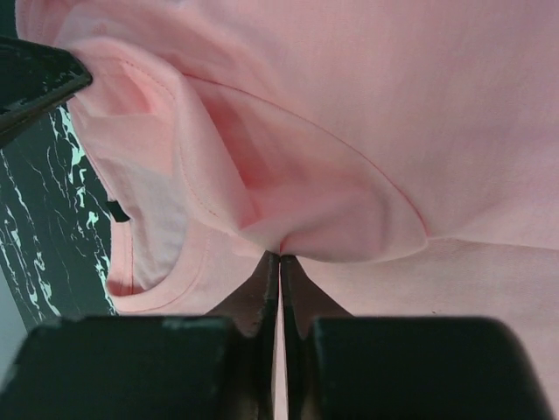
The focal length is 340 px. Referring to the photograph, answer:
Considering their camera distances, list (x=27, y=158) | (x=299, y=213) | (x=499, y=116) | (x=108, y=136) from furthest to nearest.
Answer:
(x=27, y=158)
(x=108, y=136)
(x=299, y=213)
(x=499, y=116)

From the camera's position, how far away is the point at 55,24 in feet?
0.559

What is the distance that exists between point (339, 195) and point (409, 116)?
0.042 metres

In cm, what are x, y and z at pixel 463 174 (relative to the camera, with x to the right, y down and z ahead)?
(6.5, -1.3, 12.0)

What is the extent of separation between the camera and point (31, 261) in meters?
0.351

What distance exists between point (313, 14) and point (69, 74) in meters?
0.095

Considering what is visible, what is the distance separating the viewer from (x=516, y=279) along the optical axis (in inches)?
4.80

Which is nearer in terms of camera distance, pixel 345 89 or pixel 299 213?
pixel 345 89

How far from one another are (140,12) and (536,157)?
0.172 metres

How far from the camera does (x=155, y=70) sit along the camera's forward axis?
0.481ft

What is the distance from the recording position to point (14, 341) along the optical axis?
463 millimetres

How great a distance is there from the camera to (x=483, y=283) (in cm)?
12.8

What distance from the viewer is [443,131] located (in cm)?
12.0

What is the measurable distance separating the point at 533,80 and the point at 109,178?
218 mm

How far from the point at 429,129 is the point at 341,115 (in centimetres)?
3.4

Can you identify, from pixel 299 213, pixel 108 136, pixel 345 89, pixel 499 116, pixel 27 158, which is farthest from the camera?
pixel 27 158

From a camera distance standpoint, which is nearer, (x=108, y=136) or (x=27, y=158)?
(x=108, y=136)

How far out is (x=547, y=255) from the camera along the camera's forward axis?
0.376 feet

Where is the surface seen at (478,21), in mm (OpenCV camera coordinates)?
(62, -59, 105)

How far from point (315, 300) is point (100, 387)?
66mm

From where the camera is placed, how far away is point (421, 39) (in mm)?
115

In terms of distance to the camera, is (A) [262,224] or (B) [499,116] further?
(A) [262,224]

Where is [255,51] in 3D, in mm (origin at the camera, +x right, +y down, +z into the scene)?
(-10, -67, 144)
